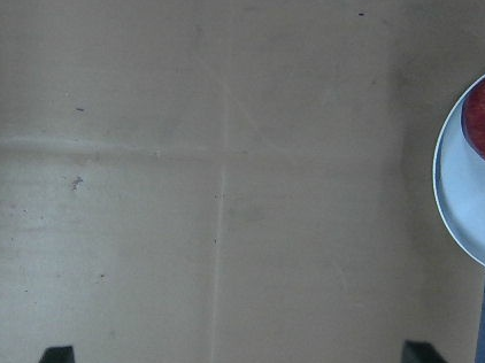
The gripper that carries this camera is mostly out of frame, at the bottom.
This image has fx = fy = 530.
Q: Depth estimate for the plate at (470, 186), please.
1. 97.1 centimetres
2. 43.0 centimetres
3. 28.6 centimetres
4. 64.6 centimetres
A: 2.
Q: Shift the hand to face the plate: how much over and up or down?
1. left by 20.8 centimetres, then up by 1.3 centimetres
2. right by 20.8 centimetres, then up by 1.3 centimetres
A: 2.
